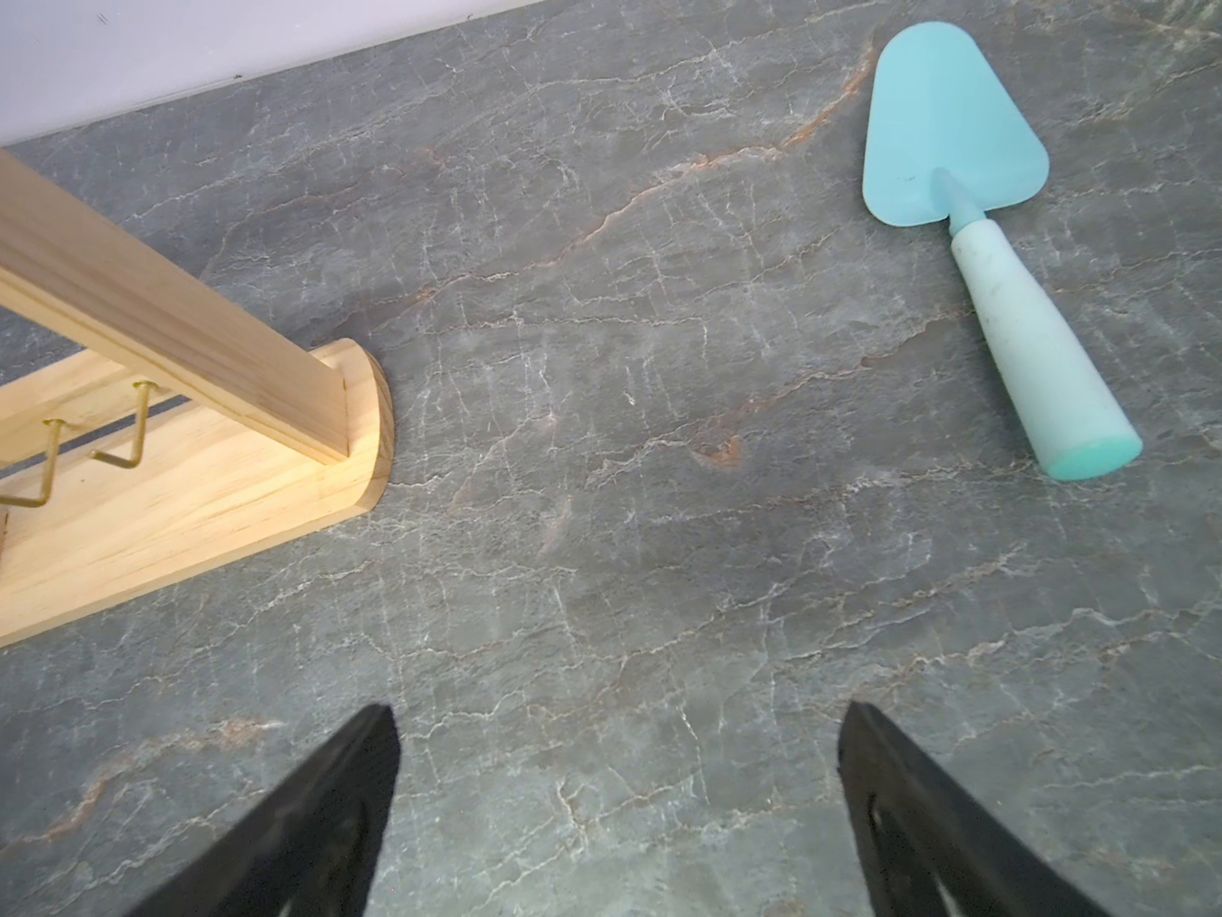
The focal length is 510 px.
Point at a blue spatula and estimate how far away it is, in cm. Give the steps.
Location: (986, 238)
Endpoints: (878, 60), (1139, 453)
Apparent span = √((1139 - 878)² + (453 - 60)²) = 472 px
Actual span ≈ 19.2 cm
Depth = focal length × actual span / apparent span = 510 × 19.2 / 472 = 20.7 cm
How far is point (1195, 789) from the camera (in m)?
0.156
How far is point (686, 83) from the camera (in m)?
0.292
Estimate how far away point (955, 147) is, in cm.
22.6
